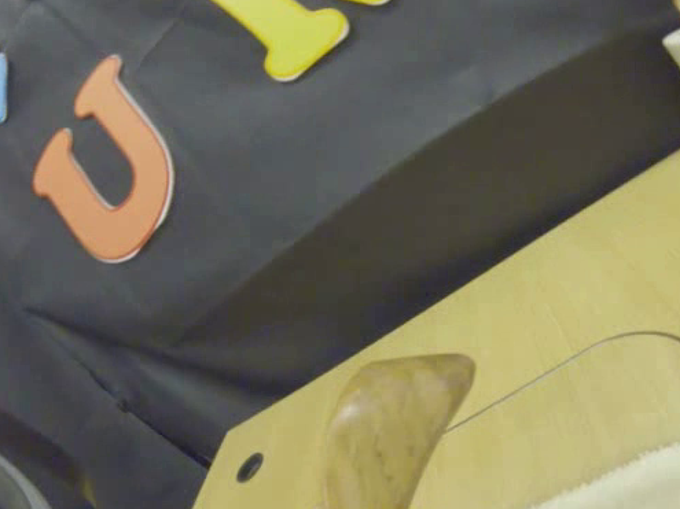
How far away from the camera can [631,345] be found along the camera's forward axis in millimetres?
280

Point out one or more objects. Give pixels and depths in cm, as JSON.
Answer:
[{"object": "spoon", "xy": [382, 465], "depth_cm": 8.6}]

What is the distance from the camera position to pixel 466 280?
58.2 cm

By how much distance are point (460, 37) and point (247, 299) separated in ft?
1.610

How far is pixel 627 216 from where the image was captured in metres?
0.423

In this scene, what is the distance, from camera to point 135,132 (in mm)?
596

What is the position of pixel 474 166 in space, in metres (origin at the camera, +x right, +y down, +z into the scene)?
(0.150, -0.120, 0.497)

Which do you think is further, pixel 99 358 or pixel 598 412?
pixel 99 358

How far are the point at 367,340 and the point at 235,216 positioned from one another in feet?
0.932

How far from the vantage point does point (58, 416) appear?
28.92 inches

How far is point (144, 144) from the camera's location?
1.971 feet

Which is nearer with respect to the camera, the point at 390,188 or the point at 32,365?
the point at 390,188

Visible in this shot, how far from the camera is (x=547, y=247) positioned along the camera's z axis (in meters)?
0.483

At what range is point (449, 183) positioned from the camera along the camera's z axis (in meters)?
0.514

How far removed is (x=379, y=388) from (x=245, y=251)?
55.1 cm

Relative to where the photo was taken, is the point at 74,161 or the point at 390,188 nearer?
the point at 390,188

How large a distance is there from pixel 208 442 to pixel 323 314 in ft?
1.614

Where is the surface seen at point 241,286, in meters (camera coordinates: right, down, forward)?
(-0.144, 0.047, 0.651)
